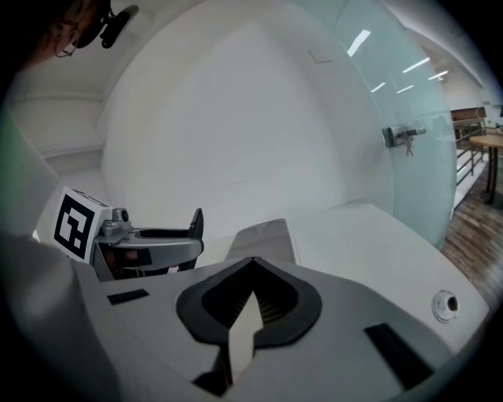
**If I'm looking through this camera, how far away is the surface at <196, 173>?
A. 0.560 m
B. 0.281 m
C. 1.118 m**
A. 0.560 m

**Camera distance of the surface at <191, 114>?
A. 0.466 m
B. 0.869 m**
A. 0.466 m

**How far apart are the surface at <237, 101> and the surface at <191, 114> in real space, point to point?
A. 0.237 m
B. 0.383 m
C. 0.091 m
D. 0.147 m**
A. 0.237 m

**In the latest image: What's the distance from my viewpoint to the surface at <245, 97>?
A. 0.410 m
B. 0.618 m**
A. 0.410 m

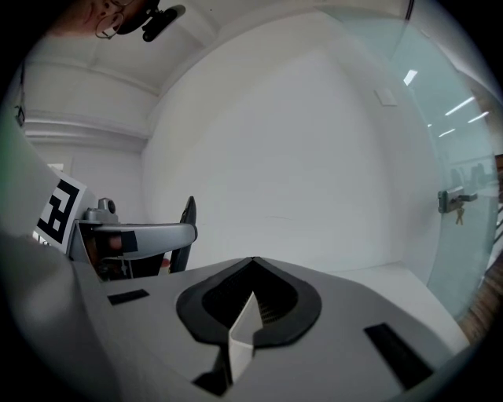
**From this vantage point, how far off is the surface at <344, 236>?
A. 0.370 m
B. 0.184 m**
A. 0.370 m

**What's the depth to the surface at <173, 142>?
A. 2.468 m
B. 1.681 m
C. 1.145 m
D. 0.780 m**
D. 0.780 m

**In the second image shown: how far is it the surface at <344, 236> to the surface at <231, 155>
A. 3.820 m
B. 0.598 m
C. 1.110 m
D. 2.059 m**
B. 0.598 m

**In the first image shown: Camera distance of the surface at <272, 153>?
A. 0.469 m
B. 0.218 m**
A. 0.469 m

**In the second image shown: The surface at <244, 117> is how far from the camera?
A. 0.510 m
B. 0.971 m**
A. 0.510 m

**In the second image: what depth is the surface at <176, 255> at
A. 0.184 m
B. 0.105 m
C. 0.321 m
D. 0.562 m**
B. 0.105 m

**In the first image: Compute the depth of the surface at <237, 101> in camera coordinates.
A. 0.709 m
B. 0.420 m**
B. 0.420 m

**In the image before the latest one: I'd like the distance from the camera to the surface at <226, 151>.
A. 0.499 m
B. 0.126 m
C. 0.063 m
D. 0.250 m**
A. 0.499 m

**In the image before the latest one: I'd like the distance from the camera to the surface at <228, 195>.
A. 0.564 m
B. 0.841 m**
A. 0.564 m

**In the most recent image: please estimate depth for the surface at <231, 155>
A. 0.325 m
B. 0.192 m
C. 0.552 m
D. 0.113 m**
C. 0.552 m

